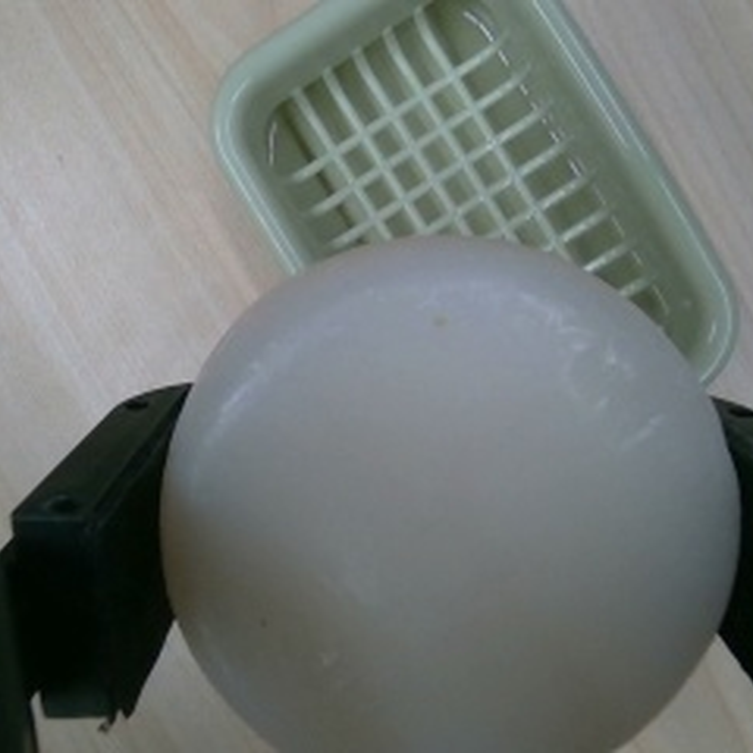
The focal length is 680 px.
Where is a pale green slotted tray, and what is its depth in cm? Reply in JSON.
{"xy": [481, 155], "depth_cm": 16.9}
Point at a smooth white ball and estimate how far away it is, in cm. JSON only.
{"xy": [450, 484], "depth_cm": 7.1}
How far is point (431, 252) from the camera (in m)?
0.076
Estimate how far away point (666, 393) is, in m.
0.073
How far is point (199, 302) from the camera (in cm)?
19.3
